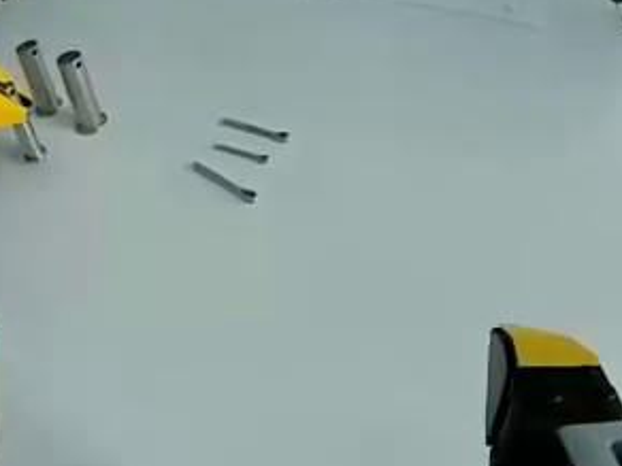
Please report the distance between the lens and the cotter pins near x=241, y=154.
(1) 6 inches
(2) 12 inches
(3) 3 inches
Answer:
2
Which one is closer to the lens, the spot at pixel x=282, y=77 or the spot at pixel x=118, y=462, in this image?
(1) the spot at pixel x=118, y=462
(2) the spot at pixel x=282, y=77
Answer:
1
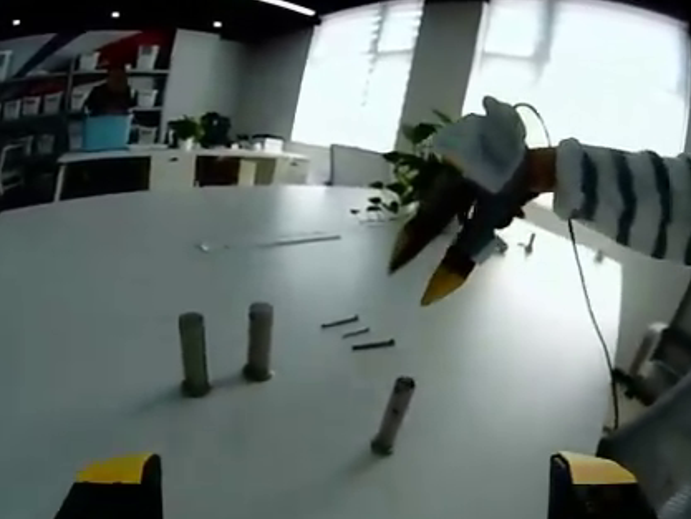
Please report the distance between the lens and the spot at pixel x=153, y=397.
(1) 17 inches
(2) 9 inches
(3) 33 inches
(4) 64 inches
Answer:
2
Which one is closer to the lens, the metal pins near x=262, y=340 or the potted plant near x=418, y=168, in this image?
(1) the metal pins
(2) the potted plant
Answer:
1
